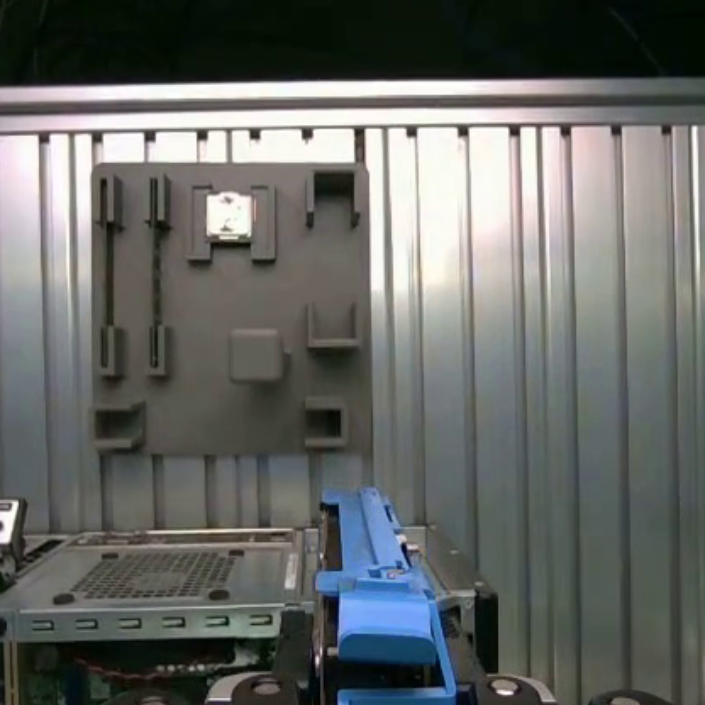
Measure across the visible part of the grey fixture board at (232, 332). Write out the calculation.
Real size ≈ 21.3 cm
Opposite edges: (232, 166), (232, 453)
Size in pixels = 453 - 166 = 287 px
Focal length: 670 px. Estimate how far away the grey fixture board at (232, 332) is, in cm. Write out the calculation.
Distance = focal length × real size / size in pixels = 670 × 21.3 / 287 = 49.7 cm
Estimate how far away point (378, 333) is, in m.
0.509
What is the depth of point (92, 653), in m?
0.352
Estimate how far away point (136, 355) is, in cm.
49.6
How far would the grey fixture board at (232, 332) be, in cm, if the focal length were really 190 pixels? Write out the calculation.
Distance = focal length × real size / size in pixels = 190 × 21.3 / 287 = 14.1 cm
